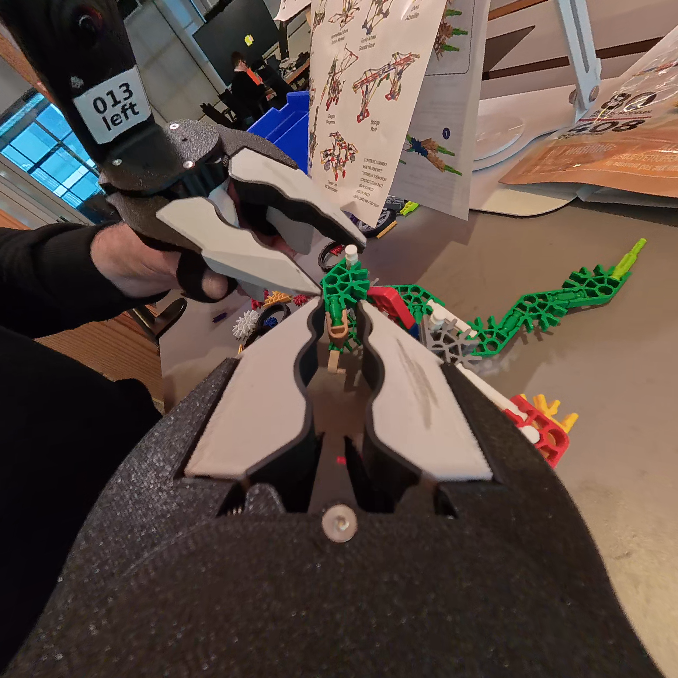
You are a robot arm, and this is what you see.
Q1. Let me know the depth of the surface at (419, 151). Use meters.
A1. It's roughly 0.226 m from the lens.

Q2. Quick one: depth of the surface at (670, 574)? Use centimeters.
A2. 10.9 cm or so.

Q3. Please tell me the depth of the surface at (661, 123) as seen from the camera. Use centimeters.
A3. About 19.8 cm.

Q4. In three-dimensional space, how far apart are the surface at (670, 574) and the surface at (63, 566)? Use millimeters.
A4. About 313 mm apart.

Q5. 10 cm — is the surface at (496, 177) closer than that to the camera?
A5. no

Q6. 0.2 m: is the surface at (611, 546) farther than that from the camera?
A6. no

